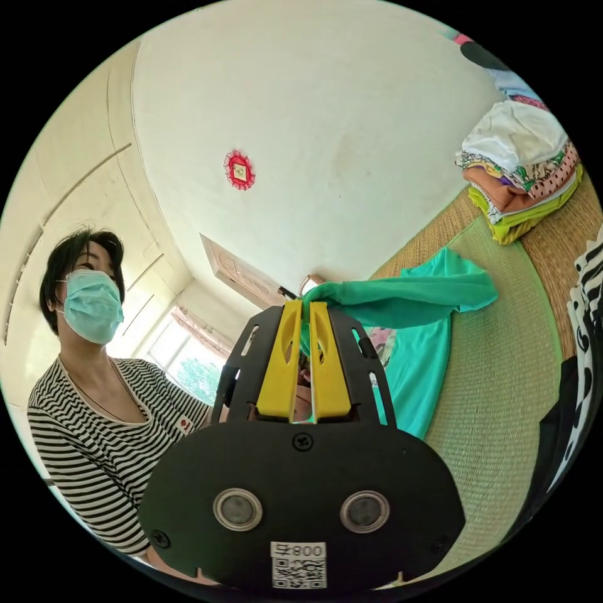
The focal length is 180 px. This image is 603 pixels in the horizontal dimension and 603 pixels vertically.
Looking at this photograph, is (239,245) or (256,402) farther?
(239,245)

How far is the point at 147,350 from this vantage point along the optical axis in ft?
8.941

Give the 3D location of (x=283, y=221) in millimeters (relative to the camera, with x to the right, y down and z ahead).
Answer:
(-110, -512, 1003)

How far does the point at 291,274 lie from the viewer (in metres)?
1.415

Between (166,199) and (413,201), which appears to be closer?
(413,201)

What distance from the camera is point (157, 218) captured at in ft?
5.810

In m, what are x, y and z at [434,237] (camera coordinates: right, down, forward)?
(0.471, -0.238, 0.490)

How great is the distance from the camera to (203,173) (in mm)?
933

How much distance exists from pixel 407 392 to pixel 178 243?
3225 millimetres

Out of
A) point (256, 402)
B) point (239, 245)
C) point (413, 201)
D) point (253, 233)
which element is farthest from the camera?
point (239, 245)

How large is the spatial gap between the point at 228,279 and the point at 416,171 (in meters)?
2.548

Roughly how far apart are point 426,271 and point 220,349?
3247 mm

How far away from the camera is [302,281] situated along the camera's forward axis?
1.409m

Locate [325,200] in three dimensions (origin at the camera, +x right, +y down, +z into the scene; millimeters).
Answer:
(113, -505, 760)

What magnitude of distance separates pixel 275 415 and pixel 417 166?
77.7cm

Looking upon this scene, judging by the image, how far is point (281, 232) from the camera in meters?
1.090

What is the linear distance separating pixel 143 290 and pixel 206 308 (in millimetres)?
1262

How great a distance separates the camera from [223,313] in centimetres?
322.6

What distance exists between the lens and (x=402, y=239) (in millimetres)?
699

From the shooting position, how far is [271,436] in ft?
0.148

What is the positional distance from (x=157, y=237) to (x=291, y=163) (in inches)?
96.66

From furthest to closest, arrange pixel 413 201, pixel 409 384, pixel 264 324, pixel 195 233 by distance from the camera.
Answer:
pixel 195 233, pixel 413 201, pixel 409 384, pixel 264 324
